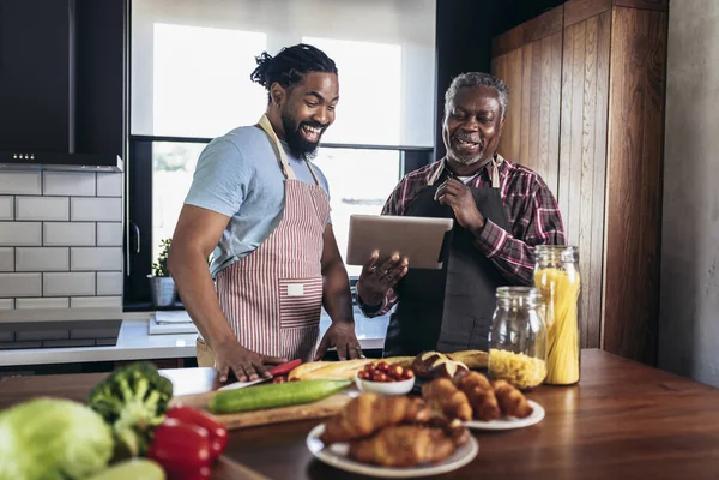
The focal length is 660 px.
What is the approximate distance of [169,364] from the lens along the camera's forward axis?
94.3 inches

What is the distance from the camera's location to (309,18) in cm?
311

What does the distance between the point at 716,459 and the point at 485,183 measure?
1.23 m

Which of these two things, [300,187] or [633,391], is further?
[300,187]

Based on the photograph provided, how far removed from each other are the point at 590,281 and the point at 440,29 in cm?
152

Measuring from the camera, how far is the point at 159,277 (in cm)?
296

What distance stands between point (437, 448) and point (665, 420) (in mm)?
531

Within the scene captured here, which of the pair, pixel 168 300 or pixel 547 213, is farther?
pixel 168 300

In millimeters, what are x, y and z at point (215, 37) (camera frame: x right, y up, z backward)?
(-654, 914, -2988)

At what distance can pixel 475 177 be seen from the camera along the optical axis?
6.97 feet

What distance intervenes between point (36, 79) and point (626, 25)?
2.25m

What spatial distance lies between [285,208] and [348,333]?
371 millimetres

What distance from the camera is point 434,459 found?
34.3 inches

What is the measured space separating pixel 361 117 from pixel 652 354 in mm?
1666

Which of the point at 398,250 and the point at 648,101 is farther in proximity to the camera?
the point at 648,101

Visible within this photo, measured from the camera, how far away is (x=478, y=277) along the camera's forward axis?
1.99 meters

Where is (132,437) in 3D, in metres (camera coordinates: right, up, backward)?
(-0.27, -0.23, -0.77)

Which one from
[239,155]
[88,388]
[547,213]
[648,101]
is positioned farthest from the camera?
[648,101]

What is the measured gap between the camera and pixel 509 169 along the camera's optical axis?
2107 millimetres

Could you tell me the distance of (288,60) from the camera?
1813 millimetres

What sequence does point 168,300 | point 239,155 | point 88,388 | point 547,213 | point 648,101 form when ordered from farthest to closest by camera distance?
1. point 168,300
2. point 648,101
3. point 547,213
4. point 239,155
5. point 88,388

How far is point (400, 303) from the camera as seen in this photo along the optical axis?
2.09 metres

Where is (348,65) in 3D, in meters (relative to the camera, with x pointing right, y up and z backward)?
(-0.05, 0.84, -3.18)
